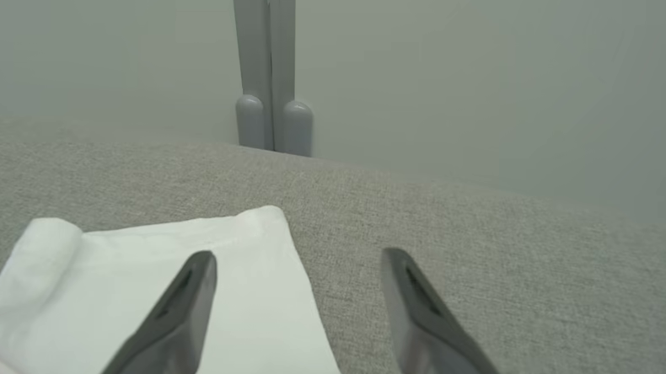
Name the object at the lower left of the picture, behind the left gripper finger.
It is a white piece of cloth.
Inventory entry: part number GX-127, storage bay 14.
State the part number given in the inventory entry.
The part number is GX-127.
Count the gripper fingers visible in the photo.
Two
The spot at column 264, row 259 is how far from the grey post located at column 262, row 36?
15.5 inches
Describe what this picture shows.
A white cloth lies on a grey woven surface in front of a pale wall or panel with two grey vertical posts, with two dark gripper fingers in the foreground.
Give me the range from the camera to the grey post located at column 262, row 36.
19.9 inches
